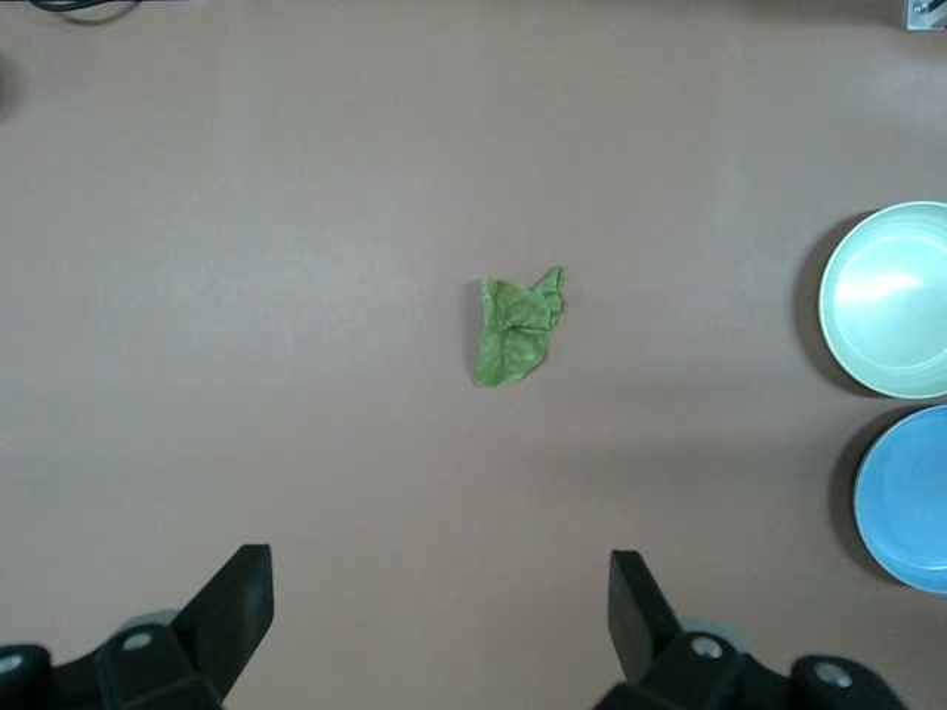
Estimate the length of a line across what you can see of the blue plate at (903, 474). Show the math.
Real size: about 16.3 cm
Opposite edges: (900, 420), (900, 579)
Apparent size = 579 - 420 = 159 px
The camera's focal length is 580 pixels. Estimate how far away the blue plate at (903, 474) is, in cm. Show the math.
Depth = focal length * real size / apparent size = 580 * 16.3 / 159 = 59.5 cm
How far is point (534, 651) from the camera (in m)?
0.616
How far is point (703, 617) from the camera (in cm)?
61.3
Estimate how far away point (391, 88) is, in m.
0.594
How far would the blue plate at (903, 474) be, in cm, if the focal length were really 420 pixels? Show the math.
Depth = focal length * real size / apparent size = 420 * 16.3 / 159 = 43.1 cm
